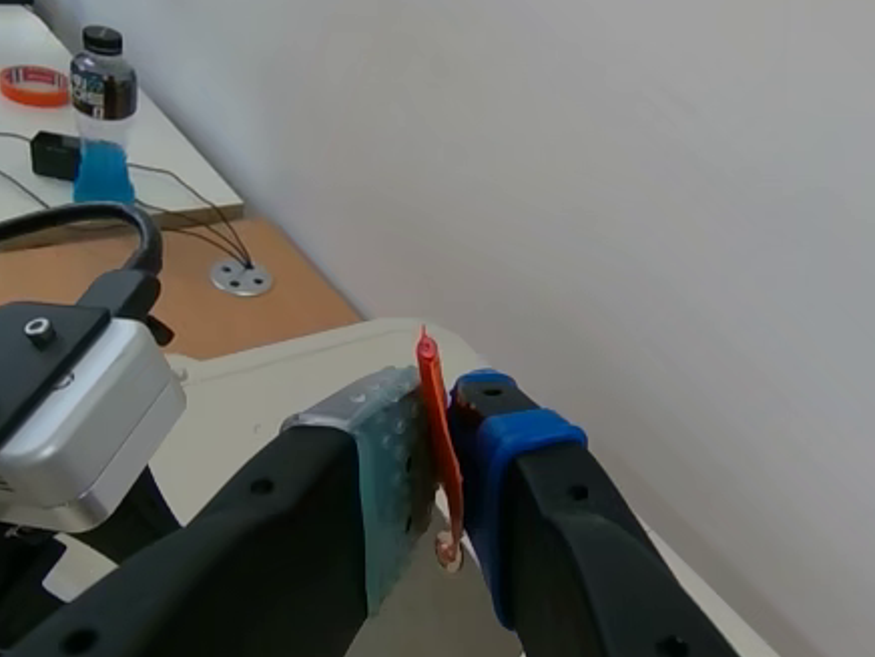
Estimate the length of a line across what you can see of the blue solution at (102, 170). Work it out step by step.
Real size ≈ 5.5 cm
Opposite edges: (80, 170), (128, 172)
Size in pixels = √((128 − 80)² + (172 − 170)²) = 48 px
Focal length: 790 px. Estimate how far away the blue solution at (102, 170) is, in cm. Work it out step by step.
Distance = focal length × real size / size in pixels = 790 × 5.5 / 48 = 90.5 cm
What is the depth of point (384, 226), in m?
0.918
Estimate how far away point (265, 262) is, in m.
1.021
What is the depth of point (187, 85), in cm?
116.6
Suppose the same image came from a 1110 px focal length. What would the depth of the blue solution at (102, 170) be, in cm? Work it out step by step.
Distance = focal length × real size / size in pixels = 1110 × 5.5 / 48 = 127.2 cm
